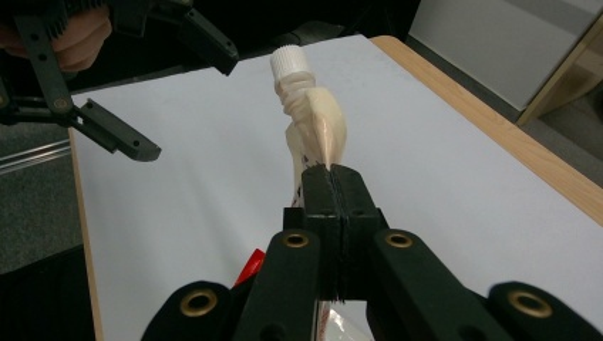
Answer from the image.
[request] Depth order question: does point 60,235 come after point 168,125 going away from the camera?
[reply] yes
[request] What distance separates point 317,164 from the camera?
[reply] 4.8 inches
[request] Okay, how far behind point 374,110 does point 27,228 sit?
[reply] 20.1 inches
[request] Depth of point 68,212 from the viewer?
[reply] 39.6 inches
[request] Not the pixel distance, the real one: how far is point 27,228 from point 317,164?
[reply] 48.1 inches
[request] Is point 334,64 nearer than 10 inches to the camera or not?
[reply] no
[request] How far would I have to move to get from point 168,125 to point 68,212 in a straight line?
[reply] 33.8 inches
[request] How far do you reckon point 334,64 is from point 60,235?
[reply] 39.1 inches
